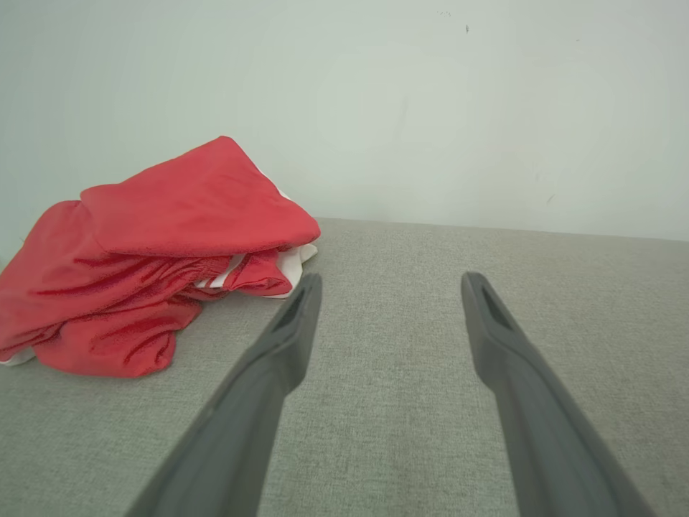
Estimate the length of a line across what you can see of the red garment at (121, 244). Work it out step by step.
Real span ≈ 12.6 cm
Opposite edges: (87, 189), (174, 330)
Span in pixels = √((174 - 87)² + (330 - 189)²) = 166 px
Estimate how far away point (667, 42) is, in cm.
49.4
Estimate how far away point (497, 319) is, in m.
0.091
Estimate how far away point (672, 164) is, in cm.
57.9
